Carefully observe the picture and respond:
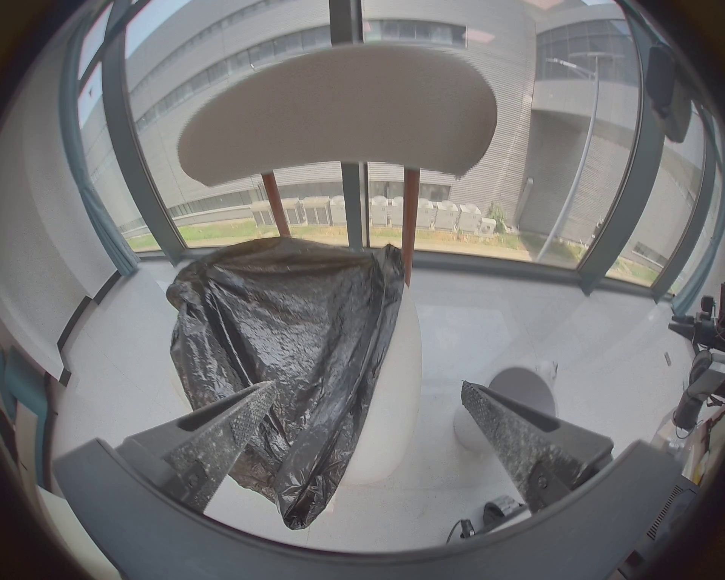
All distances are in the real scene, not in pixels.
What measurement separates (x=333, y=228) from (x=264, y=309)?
0.73m

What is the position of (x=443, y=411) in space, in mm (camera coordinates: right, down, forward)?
(258, 386, 536)

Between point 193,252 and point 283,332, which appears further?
point 193,252

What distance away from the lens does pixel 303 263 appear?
0.32 metres

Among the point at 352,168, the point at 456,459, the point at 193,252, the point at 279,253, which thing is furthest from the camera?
the point at 193,252

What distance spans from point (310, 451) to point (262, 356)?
123 mm

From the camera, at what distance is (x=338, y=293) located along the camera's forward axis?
296 mm

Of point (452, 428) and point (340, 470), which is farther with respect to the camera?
point (452, 428)

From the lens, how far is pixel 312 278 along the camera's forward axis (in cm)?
30.9

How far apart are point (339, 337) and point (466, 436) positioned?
551 mm

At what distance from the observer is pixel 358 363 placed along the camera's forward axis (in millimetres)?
225

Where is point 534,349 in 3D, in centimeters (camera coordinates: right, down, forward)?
(70.9, 24.7, 63.1)

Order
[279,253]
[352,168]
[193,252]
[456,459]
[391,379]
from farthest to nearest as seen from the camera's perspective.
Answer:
[193,252] > [352,168] > [456,459] > [279,253] > [391,379]

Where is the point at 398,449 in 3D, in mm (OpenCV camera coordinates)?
(39, 171, 174)

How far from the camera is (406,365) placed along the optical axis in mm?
236

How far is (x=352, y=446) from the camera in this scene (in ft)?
0.55

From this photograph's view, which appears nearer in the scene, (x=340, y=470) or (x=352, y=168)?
(x=340, y=470)

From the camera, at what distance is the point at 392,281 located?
30.9cm

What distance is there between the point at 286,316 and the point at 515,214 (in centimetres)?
104.5

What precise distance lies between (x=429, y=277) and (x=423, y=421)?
0.63 m

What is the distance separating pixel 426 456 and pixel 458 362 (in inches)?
13.21

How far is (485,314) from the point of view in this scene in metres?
0.77

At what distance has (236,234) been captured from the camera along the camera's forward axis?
1057 mm
